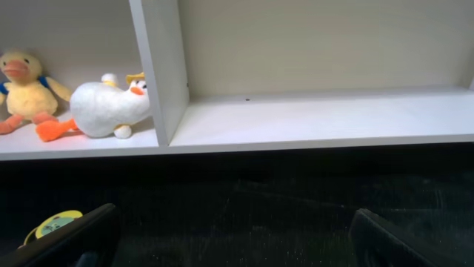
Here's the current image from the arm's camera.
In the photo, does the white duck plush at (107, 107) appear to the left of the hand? Yes
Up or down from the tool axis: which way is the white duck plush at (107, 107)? To aim directly at the white duck plush at (107, 107), the end effector must shift, in its own frame, down.
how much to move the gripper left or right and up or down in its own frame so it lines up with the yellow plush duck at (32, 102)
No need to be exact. Move 33 centimetres to the left and 6 centimetres down.
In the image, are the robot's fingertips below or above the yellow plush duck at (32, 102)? The robot's fingertips appear below the yellow plush duck at (32, 102) in the image.
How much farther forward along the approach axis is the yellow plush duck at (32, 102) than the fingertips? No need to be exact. Approx. 28 centimetres.
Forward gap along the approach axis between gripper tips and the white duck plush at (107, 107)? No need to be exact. Looks like 22 centimetres.
